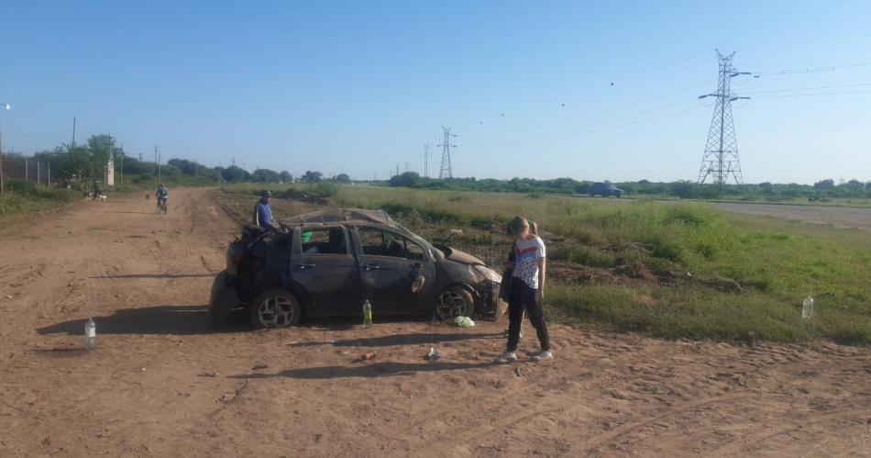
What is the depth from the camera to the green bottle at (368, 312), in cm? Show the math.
Edges: (366, 299), (368, 326)
Real size across the line of sight ≈ 35.2 cm
Apparent size = √((368 - 366)² + (326 - 299)²) = 27 px
Focal length ≈ 700 px
Distance from the camera = focal length · real size / apparent size = 700 · 35.2 / 27 = 912.6 cm
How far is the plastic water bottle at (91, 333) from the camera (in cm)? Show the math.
Edges: (89, 317), (90, 348)
Real size across the line of sight ≈ 34.1 cm
Apparent size = √((90 - 89)² + (348 - 317)²) = 31 px
Distance from the camera = focal length · real size / apparent size = 700 · 34.1 / 31 = 770.0 cm
